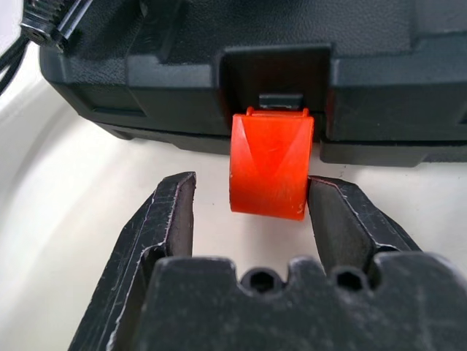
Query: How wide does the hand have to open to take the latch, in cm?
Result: 3 centimetres
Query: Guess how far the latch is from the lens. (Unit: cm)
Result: 10 centimetres
